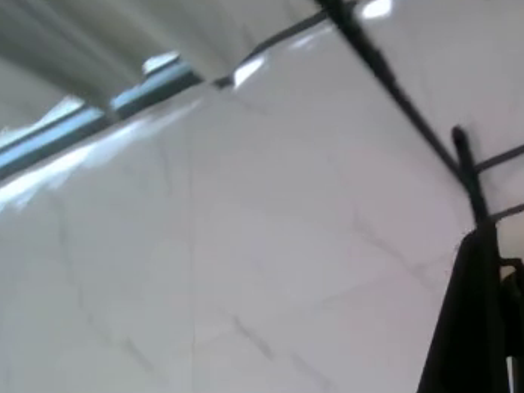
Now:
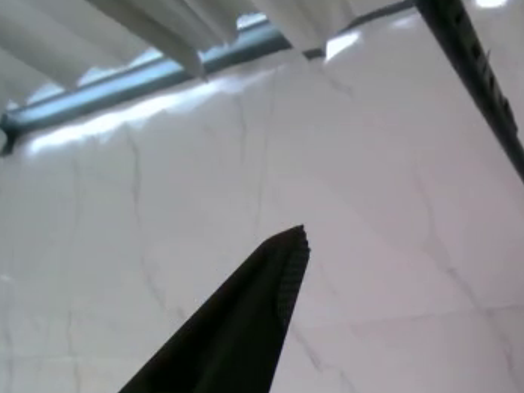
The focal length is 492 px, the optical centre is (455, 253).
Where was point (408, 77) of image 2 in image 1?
[313, 87]
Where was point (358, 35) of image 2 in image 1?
[263, 60]
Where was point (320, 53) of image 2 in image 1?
[230, 81]
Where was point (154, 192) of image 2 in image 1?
[84, 238]
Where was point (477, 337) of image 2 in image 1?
[411, 291]
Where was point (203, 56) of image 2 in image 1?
[115, 102]
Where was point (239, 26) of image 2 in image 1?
[148, 69]
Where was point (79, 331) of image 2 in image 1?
[21, 389]
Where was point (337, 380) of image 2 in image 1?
[291, 362]
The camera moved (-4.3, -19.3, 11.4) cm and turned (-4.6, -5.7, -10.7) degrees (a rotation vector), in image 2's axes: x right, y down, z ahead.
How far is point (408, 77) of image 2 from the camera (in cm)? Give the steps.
In image 1: (313, 87)
Lens distortion: small
Without the rotation = (313, 87) rotated by (4.6, 5.7, 10.7) degrees = (398, 26)
Disparity in y = 26 - 77 = -51 px
Pixels from centre = 26 - 253 = -227 px
Depth = (focal length * move down - pixels from centre * move ahead) / disparity = (492 * (-19.3) - (-227) * 11.4) / (-51) = (-9495.6 - (-2587.8)) / (-51) = -6907.8 / (-51) = 135.4 cm
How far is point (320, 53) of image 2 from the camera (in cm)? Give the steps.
In image 1: (230, 81)
Lens distortion: small
Without the rotation = (230, 81) rotated by (4.6, 5.7, 10.7) degrees = (319, 8)
Disparity in y = 8 - 53 = -45 px
Pixels from centre = 8 - 253 = -245 px
Depth = (focal length * move down - pixels from centre * move ahead) / disparity = (492 * (-19.3) - (-245) * 11.4) / (-45) = (-9495.6 - (-2793)) / (-45) = -6702.6 / (-45) = 148.9 cm
